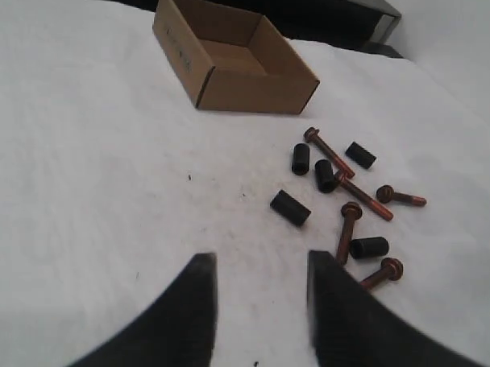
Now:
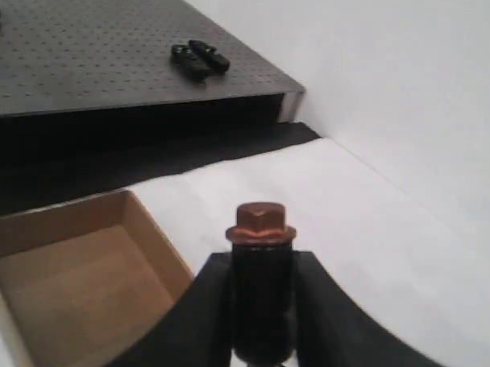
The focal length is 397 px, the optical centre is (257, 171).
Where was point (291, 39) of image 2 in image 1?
out of view
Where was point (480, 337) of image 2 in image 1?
out of view
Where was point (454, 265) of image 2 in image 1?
out of view
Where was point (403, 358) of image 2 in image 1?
on the gripper
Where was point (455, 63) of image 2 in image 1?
out of view
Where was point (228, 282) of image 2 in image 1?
on the gripper
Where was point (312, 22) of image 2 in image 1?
out of view
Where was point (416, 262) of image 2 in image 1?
out of view
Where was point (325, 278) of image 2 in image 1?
on the gripper
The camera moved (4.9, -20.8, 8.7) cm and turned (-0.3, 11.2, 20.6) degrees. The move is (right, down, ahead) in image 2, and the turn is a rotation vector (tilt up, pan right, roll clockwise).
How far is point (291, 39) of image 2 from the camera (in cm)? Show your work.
In image 1: out of view, so can't triangulate
Estimated depth ≈ 74.2 cm
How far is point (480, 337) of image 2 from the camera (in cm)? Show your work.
In image 1: out of view, so can't triangulate
Estimated depth ≈ 48.1 cm
